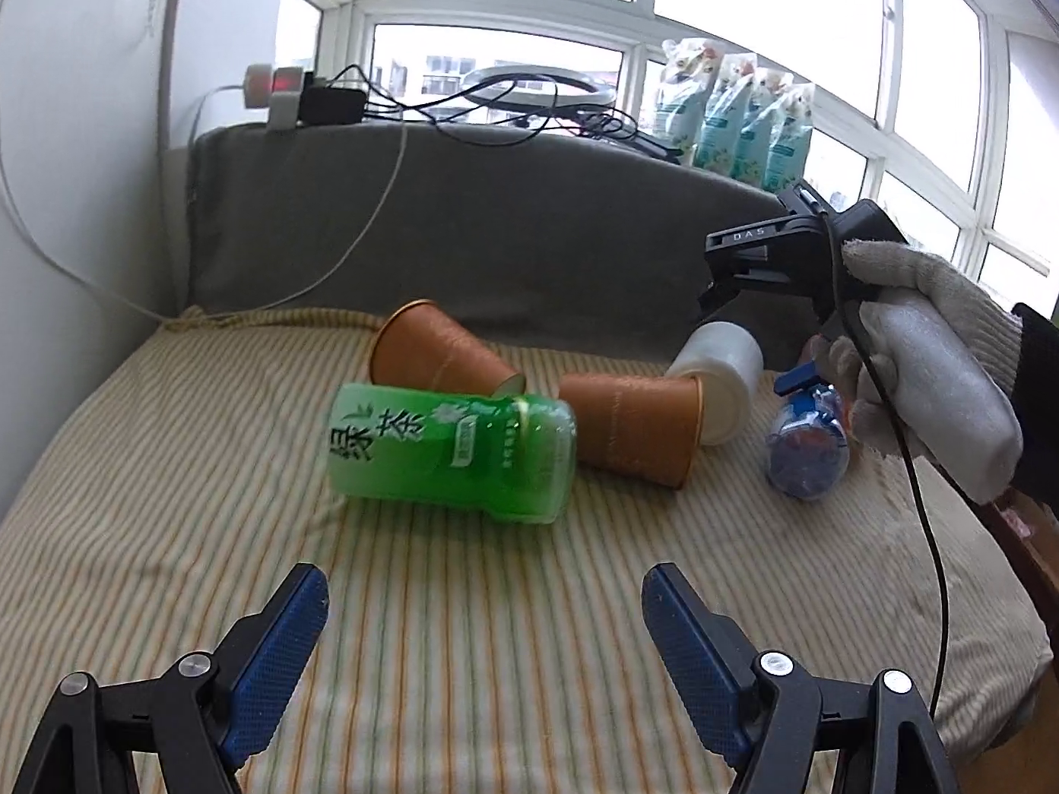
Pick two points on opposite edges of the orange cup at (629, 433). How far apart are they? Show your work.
Actual size ≈ 5.9 cm
Edge pixels: (628, 474), (632, 376)
Size in the image = √((632 − 628)² + (474 − 376)²) = 98 px
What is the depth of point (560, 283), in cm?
44.9
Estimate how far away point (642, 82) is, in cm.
89.6
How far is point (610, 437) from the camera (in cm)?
26.5
